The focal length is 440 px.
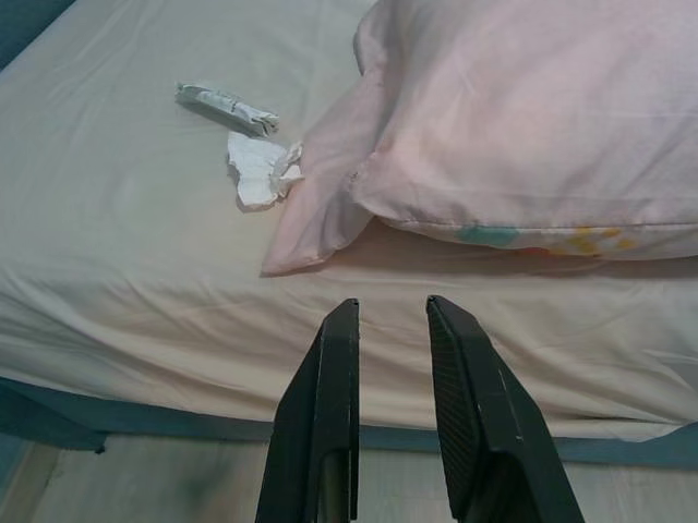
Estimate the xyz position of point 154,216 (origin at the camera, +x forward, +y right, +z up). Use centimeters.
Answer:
(38.1, -16.9, 3.6)

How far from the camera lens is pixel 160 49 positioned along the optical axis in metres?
0.594

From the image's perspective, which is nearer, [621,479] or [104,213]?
[104,213]

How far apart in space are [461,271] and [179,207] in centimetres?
24.5

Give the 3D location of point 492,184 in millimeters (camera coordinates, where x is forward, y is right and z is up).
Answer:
(245, 78, 41)

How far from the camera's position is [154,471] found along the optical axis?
76.0 centimetres

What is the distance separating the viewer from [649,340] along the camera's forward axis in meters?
0.309

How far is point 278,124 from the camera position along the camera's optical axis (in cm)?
45.6

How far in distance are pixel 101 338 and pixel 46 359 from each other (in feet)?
0.302

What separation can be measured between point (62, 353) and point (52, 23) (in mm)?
516

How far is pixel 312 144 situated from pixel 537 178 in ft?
0.743

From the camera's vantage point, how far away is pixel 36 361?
16.47 inches

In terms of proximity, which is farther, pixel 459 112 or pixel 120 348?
pixel 120 348

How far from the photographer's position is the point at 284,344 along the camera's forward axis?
35.5cm

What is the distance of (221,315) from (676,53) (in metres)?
0.331

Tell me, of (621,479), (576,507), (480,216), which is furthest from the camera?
(621,479)

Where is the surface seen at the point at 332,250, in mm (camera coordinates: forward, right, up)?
(315, -13, 6)

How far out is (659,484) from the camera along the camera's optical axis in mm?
649

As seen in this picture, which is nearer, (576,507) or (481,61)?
(576,507)

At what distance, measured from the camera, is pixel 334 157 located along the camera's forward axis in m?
0.388

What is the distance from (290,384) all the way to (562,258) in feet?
0.880

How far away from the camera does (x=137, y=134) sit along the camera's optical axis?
0.462m

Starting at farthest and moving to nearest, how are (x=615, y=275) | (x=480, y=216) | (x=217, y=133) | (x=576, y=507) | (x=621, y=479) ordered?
(x=621, y=479) → (x=217, y=133) → (x=615, y=275) → (x=480, y=216) → (x=576, y=507)
